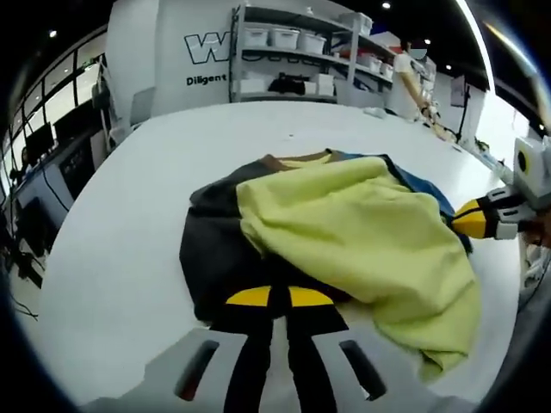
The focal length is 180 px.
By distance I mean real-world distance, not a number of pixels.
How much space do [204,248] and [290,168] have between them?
16.8 cm

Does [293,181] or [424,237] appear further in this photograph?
[293,181]

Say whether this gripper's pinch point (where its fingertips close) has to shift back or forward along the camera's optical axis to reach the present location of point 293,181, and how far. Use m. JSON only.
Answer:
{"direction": "forward", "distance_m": 0.066}

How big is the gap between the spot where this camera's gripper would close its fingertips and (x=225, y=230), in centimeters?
5.6

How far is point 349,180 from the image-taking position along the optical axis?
23.1 cm

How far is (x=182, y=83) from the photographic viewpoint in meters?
1.681

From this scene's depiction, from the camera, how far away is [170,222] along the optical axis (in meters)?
0.170

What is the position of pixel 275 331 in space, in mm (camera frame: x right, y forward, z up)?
(-3, 100, -83)

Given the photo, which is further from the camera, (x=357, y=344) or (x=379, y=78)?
(x=379, y=78)

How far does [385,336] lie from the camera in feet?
0.303

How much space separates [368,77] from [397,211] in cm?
378.5

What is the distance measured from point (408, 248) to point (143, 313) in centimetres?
21.6

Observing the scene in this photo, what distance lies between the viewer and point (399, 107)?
1.181 m

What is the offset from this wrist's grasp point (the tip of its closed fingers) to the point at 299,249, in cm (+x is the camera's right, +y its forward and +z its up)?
(1.7, 0.7, 1.9)

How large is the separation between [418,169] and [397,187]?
187 millimetres

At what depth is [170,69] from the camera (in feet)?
4.835

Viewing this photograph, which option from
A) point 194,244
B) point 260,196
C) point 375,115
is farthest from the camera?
point 375,115

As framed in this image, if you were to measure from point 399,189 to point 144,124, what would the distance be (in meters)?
0.909

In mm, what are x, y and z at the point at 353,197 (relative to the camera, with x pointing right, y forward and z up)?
(89, 209, 11)

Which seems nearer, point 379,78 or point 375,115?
point 375,115

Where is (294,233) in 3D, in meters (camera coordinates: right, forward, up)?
(0.013, 0.148, -0.022)

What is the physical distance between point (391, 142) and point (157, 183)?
595mm

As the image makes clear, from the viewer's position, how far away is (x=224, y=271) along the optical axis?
11.6cm

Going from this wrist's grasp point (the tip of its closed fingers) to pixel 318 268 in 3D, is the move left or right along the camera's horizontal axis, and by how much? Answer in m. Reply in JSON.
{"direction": "right", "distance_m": 0.029}

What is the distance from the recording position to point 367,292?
0.345ft

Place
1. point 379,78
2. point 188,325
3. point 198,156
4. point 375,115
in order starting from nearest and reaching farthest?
point 188,325, point 198,156, point 375,115, point 379,78

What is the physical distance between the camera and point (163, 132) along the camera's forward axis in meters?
0.427
